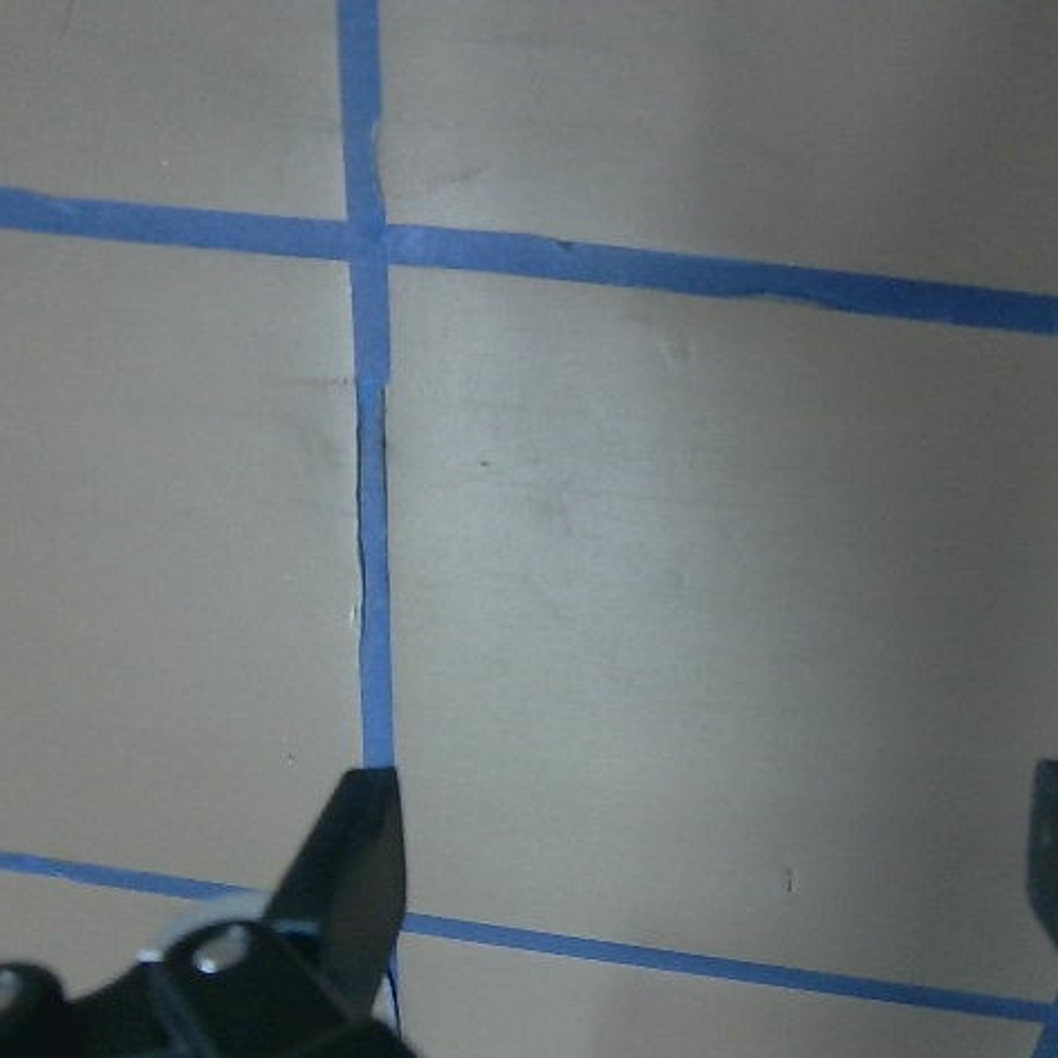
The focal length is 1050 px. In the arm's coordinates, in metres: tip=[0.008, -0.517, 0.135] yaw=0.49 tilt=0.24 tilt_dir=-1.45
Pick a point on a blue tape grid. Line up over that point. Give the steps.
Blue tape grid: pixel (359, 240)
Spot straight below the gripper: (734, 468)
Error right in the picture ≈ -0.095 m
Error up in the picture ≈ 0.061 m
Picture right, in the arm's axes = (cos(yaw), sin(yaw)) = (cos(0.49), sin(0.49)) = (0.882, 0.471)
Picture up, in the arm's axes = (-sin(yaw), cos(yaw)) = (-0.471, 0.882)
Move = error right · picture right + error up · picture up = -0.095 · (0.882, 0.471) + 0.061 · (-0.471, 0.882) = (-0.113, 0.009) m
New position = tip + move = (0.008, -0.517) + (-0.113, 0.009) = (-0.105, -0.508) m
Length of the move = √((-0.113)² + 0.009²) = 0.113 m
Lined up before the move (within 0.02 m)? 0.113 ≥ 0.02, so no
